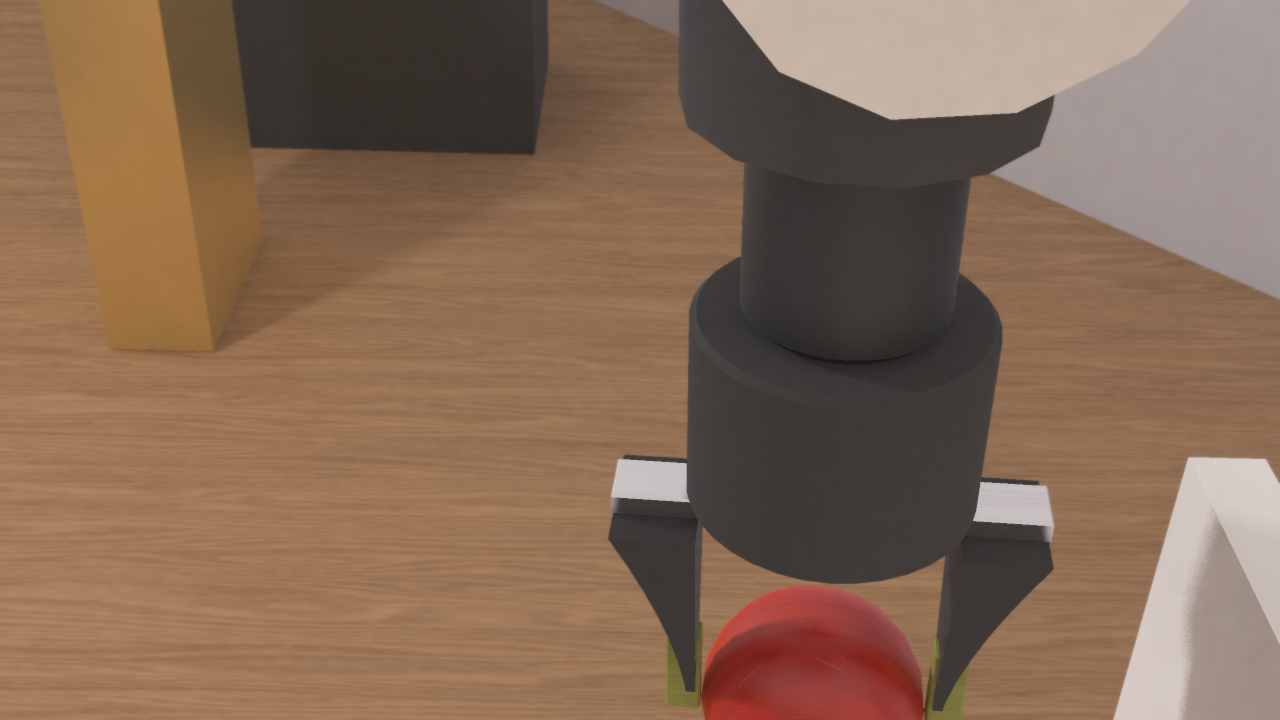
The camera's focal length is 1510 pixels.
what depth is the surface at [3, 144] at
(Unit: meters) 3.18 meters
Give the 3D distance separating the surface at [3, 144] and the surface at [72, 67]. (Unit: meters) 1.04 meters
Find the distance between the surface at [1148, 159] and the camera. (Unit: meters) 2.88 meters
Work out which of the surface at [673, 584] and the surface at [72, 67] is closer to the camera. The surface at [673, 584]
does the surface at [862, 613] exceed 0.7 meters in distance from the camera No
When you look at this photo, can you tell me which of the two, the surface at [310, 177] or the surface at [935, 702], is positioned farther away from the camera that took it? The surface at [310, 177]
